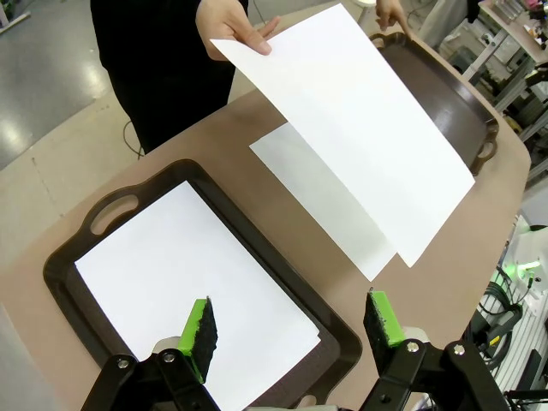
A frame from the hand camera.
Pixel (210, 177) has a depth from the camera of 17.2 in.
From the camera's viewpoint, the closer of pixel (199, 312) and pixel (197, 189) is pixel (199, 312).
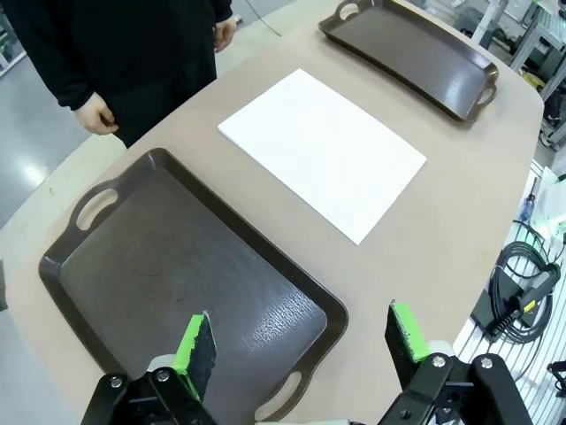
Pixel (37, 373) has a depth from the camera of 13.6 in.
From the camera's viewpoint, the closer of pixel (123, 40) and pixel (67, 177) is pixel (123, 40).
